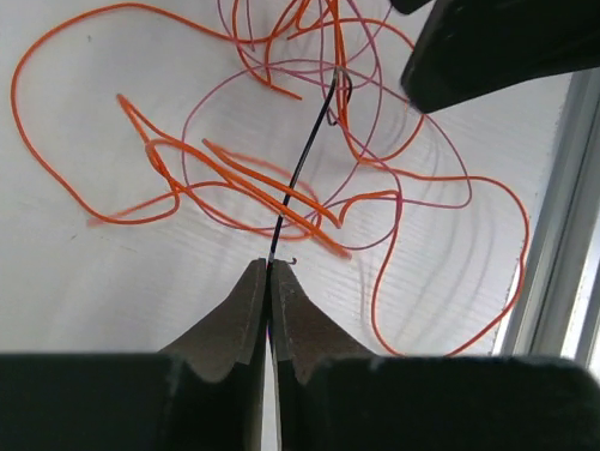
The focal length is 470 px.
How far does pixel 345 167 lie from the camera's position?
24.5 centimetres

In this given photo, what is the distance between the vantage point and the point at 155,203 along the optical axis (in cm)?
22.1

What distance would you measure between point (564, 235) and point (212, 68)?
216 millimetres

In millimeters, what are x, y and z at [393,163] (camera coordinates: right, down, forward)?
(48, -32, 252)

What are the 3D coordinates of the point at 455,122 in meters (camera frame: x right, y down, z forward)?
(0.084, -0.056, 0.264)

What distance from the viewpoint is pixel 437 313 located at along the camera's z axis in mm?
251

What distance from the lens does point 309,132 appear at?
0.242 metres

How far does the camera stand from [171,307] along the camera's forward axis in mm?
218

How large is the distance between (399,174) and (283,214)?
67 millimetres

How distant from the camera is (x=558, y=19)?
99 millimetres

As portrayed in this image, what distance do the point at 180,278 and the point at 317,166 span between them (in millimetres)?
89

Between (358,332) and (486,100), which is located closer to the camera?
(358,332)

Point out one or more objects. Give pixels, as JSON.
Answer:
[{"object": "thin black wire", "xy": [303, 156]}]

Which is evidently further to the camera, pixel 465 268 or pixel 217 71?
pixel 465 268

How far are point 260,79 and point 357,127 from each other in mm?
56

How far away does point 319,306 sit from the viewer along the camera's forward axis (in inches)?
9.26

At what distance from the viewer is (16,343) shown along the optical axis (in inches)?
7.95

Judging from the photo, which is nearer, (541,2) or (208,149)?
(541,2)
